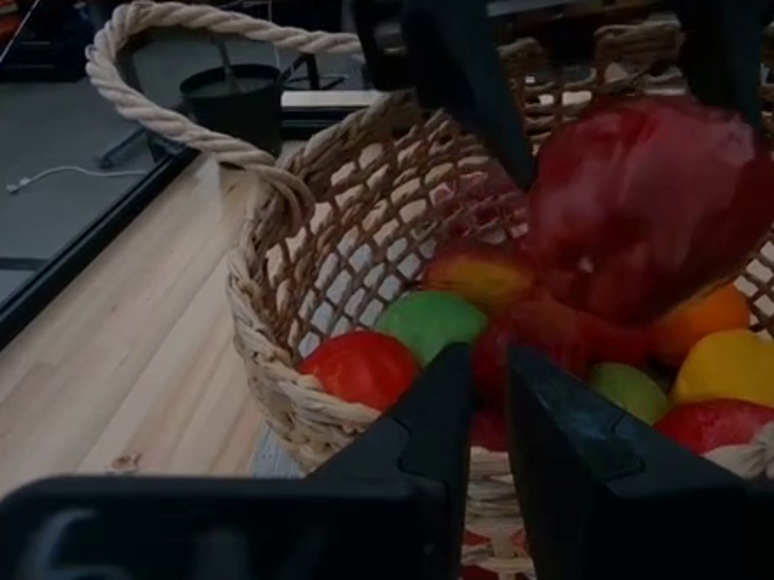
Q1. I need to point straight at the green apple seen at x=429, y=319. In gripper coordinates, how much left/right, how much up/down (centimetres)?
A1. Left by 1.9cm; down by 8.0cm

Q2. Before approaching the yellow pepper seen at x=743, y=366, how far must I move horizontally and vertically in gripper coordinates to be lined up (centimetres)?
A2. Right by 14.9cm; down by 9.2cm

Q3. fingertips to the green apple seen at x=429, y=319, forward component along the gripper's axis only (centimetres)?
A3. 20.4cm

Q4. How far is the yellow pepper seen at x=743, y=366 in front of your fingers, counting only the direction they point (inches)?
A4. 6.7in

